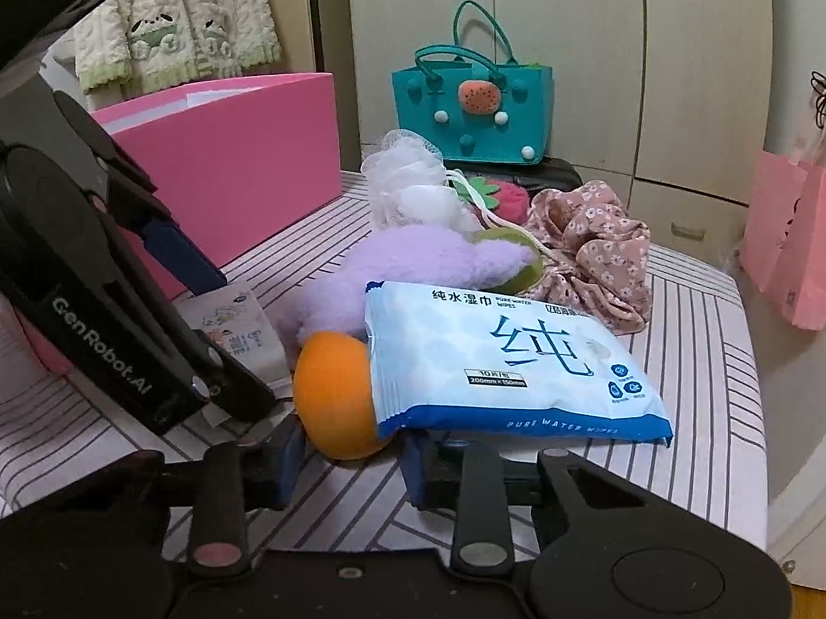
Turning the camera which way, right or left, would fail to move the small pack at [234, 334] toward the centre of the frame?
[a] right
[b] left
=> [a] right
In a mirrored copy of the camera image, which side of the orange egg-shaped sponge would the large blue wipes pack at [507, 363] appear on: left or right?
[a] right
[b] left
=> [b] left
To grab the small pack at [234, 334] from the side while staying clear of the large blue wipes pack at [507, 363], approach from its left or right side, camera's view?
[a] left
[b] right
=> [a] left
